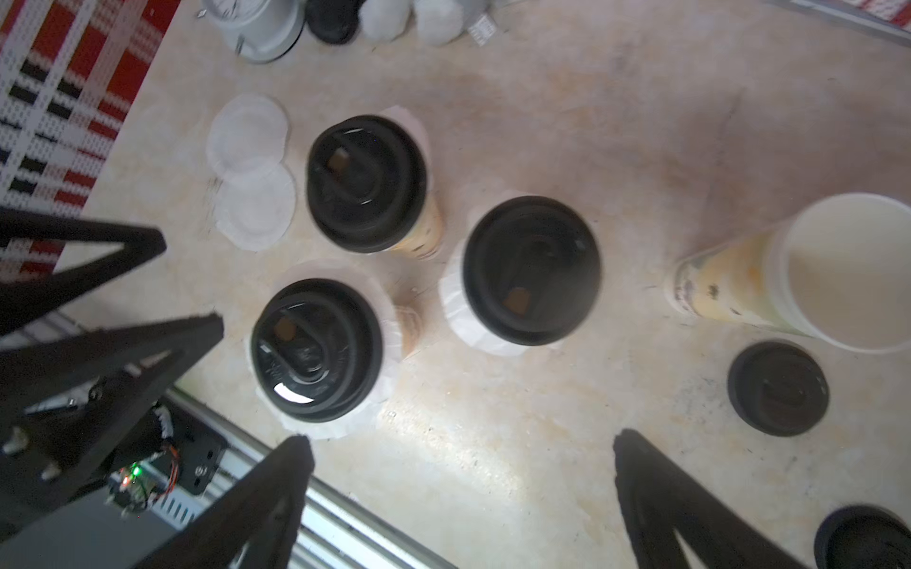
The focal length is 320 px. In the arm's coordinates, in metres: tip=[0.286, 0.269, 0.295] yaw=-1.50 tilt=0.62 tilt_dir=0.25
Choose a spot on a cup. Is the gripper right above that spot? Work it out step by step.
Cup: pixel (814, 277)
Going straight down, the gripper lands at: (490, 363)
Error right in the image ≈ 0.205 m
Error up in the image ≈ 0.069 m
Image right, in the arm's axes = (cos(yaw), sin(yaw)) = (cos(-1.50), sin(-1.50)) = (0.071, -0.997)
Image up, in the arm's axes = (-sin(yaw), cos(yaw)) = (0.997, 0.071)
Move = error right * image right + error up * image up = 0.205 * (0.071, -0.997) + 0.069 * (0.997, 0.071) = (0.083, -0.199) m
Target = tip + move = (0.286, 0.269) + (0.083, -0.199) = (0.369, 0.070) m
Length of the move = sqrt(0.083^2 + (-0.199)^2) = 0.216 m
Lined up (within 0.02 m)? 0.216 >= 0.02, so no
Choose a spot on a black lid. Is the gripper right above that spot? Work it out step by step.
Black lid: pixel (533, 261)
Going straight down, the gripper lands at: (490, 363)
Error right in the image ≈ 0.032 m
Error up in the image ≈ 0.076 m
Image right, in the arm's axes = (cos(yaw), sin(yaw)) = (cos(-1.50), sin(-1.50)) = (0.071, -0.997)
Image up, in the arm's axes = (-sin(yaw), cos(yaw)) = (0.997, 0.071)
Move = error right * image right + error up * image up = 0.032 * (0.071, -0.997) + 0.076 * (0.997, 0.071) = (0.078, -0.027) m
Target = tip + move = (0.286, 0.269) + (0.078, -0.027) = (0.364, 0.242) m
Length of the move = sqrt(0.078^2 + (-0.027)^2) = 0.083 m
Lined up (within 0.02 m)? 0.083 >= 0.02, so no
